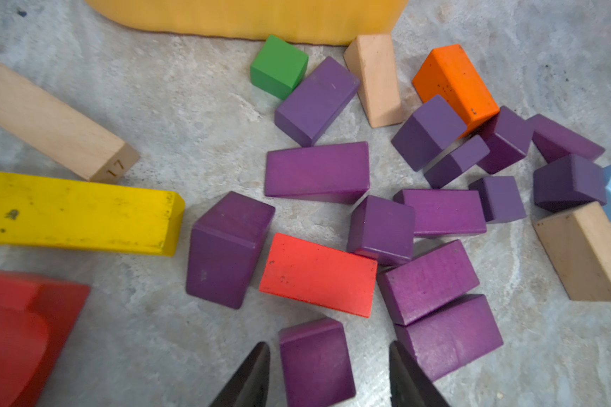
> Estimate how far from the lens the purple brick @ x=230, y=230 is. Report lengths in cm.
11.1 cm
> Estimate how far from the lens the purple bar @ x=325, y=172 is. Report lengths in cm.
14.0 cm
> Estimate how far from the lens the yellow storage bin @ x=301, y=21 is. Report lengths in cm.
15.8 cm
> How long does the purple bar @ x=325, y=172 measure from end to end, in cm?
6.2 cm
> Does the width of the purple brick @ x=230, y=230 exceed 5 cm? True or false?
false
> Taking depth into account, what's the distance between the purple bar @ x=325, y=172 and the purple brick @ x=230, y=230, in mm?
60 mm
